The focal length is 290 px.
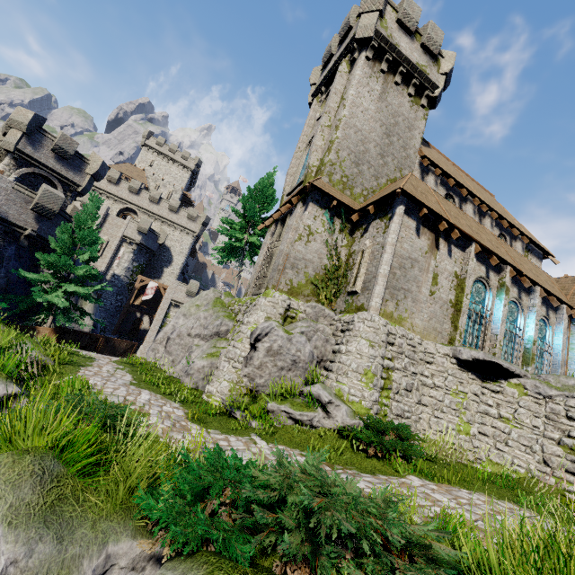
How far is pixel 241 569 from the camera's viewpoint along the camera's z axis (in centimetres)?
297

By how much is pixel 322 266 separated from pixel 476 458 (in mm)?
9944

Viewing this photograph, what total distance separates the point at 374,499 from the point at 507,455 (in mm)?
10260

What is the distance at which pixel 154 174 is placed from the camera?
2247 inches

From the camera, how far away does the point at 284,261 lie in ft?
47.3

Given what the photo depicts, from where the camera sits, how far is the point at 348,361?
10.3 metres

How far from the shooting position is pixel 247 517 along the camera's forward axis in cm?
327

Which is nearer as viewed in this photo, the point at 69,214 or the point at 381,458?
the point at 381,458

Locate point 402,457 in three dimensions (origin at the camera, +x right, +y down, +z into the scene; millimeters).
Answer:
(3096, 4601, 7770)

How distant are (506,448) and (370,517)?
10.6 m

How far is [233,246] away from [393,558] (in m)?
22.2

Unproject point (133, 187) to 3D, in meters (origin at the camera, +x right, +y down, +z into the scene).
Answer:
(-23.20, -15.08, 43.28)

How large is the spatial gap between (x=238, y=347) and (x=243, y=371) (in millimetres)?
1044

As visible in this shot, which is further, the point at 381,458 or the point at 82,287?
the point at 82,287

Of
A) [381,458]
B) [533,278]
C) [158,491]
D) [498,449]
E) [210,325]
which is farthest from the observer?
[533,278]

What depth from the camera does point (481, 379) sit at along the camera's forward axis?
12.0 meters

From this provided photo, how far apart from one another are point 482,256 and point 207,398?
15.4 m

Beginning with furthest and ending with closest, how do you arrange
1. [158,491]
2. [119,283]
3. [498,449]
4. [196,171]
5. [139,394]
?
[196,171]
[119,283]
[498,449]
[139,394]
[158,491]

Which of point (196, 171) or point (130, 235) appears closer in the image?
point (130, 235)

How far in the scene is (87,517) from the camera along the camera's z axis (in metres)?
3.30

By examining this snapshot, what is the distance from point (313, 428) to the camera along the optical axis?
8406 millimetres

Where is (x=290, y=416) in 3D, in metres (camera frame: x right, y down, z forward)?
(0.09, 3.88, 8.65)

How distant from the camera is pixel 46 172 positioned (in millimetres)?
24203
